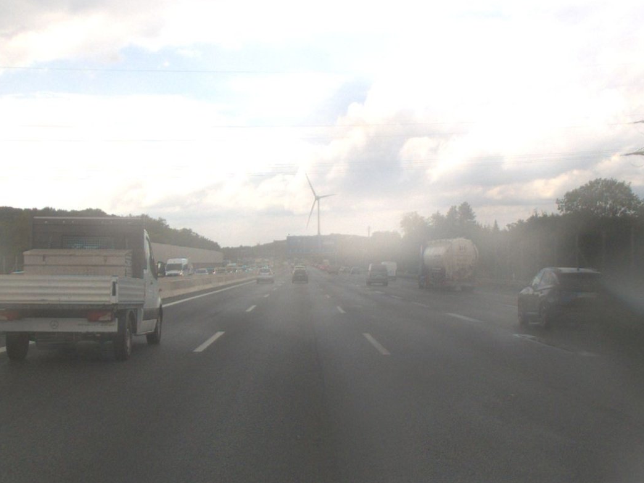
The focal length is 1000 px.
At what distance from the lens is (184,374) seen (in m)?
14.7

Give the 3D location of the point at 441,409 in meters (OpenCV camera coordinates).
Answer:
(1.35, 1.81, 11.22)

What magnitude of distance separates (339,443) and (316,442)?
0.32m

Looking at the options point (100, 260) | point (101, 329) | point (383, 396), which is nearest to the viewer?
point (383, 396)

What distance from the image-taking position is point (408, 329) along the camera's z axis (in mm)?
26482

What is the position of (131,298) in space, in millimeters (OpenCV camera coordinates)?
(-3085, 888, 16097)

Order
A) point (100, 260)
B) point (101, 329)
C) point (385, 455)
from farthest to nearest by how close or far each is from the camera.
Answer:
point (100, 260) > point (101, 329) > point (385, 455)

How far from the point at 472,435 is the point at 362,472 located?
2204 mm

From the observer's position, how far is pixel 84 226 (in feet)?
53.1

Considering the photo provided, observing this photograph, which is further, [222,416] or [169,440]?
[222,416]

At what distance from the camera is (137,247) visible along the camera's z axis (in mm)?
17610

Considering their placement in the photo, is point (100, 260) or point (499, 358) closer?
point (100, 260)

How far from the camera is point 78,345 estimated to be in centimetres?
1374

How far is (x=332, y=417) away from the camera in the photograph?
10474 millimetres

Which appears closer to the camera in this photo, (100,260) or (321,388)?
(321,388)

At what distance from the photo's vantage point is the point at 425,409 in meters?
11.3

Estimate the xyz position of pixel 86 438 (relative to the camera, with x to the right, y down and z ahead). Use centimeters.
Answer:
(-217, 173, 911)

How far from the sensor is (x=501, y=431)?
31.3ft

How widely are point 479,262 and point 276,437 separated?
2523 inches

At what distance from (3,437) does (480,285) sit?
64312 millimetres

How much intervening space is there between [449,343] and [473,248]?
51.0 metres

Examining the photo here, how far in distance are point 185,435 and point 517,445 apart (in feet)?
9.89

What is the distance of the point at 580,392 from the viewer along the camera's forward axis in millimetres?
12843
